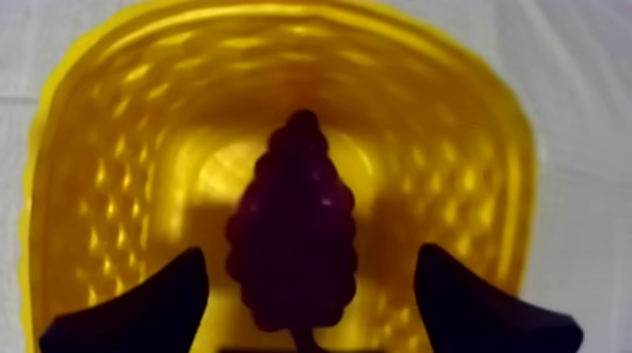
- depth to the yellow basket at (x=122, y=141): 147mm
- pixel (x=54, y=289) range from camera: 102mm
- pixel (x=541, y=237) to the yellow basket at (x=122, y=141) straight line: 270mm
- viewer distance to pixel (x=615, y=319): 248mm
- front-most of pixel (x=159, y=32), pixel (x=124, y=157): pixel (x=159, y=32)
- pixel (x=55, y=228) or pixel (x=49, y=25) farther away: pixel (x=49, y=25)
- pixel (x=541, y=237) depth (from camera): 232mm
